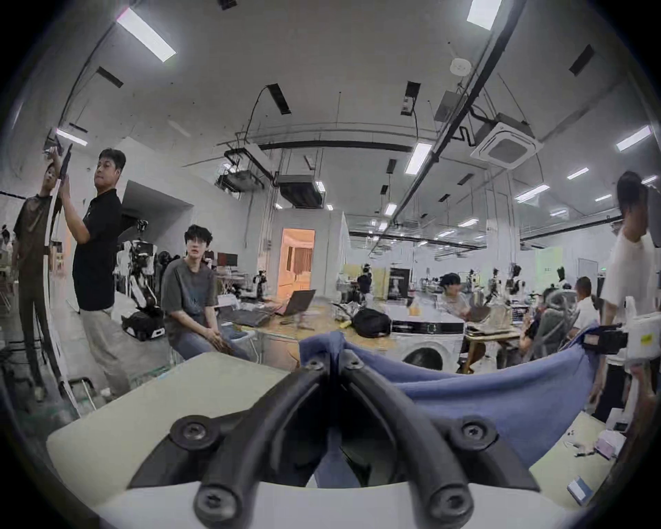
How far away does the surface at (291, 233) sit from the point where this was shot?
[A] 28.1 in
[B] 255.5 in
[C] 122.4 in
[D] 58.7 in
[B]
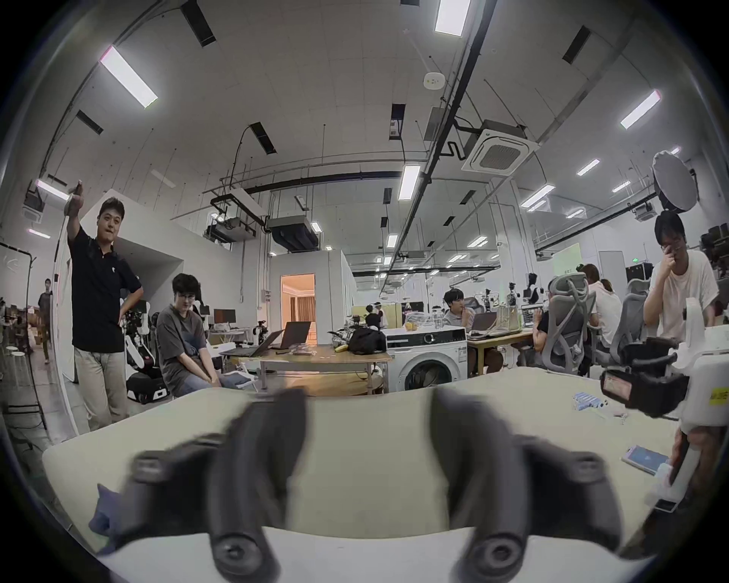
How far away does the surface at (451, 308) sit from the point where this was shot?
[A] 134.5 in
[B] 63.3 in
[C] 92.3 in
[C]
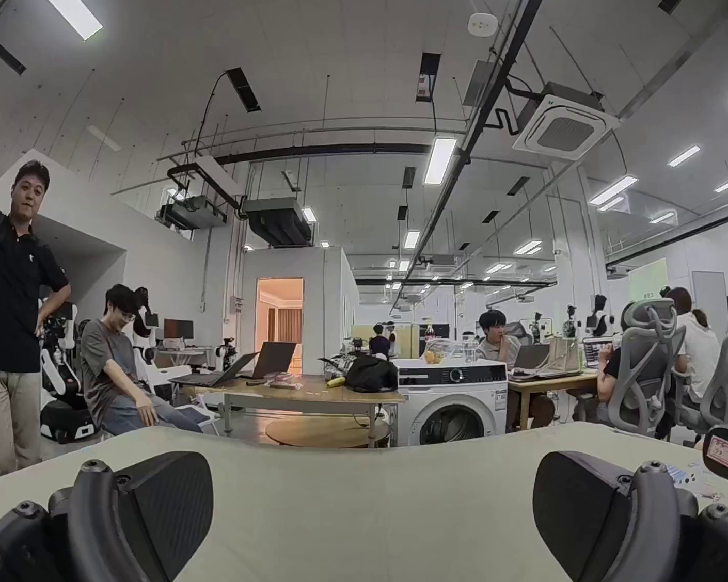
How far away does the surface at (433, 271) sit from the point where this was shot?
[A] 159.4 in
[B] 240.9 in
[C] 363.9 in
[C]
